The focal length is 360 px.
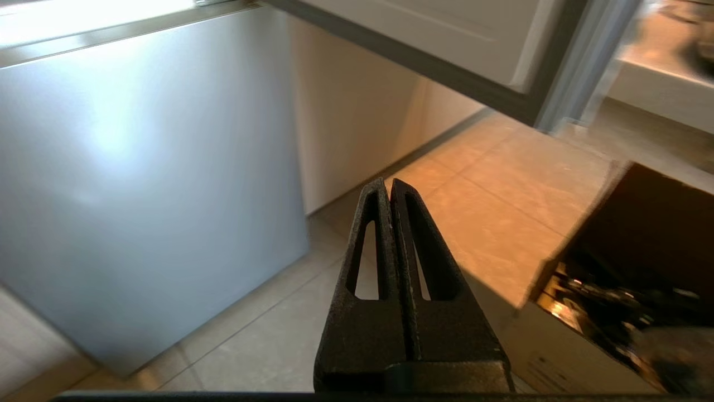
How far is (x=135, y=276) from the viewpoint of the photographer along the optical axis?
763mm

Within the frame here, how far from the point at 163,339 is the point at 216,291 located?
0.572 ft

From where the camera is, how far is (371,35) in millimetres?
478

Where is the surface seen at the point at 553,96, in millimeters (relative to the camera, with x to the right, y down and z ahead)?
(192, -104, 351)

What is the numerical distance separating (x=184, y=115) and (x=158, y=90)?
64 mm

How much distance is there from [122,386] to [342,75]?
0.98m

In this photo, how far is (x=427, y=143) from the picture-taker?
1.62 meters

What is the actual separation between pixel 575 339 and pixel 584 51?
59.1 centimetres

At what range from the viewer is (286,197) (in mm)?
966

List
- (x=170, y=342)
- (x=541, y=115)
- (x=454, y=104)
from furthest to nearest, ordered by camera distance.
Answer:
(x=454, y=104), (x=170, y=342), (x=541, y=115)

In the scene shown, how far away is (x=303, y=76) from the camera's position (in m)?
0.88

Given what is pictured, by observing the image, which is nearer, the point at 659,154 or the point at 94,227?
the point at 94,227

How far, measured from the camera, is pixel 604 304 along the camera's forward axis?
98.7 cm

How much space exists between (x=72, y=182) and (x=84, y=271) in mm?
197

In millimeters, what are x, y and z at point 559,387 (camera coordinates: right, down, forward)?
(458, 422, 809)

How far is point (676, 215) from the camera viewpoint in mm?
926

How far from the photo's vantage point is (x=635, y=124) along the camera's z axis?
1.77 meters

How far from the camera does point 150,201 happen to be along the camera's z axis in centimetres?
69.6

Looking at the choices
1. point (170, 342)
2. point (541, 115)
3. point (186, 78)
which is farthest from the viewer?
point (170, 342)

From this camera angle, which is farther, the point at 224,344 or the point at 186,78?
the point at 224,344

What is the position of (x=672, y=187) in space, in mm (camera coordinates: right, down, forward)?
(803, -37, 906)

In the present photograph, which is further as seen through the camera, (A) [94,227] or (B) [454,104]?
(B) [454,104]

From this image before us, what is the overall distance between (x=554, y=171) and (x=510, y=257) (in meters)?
0.54
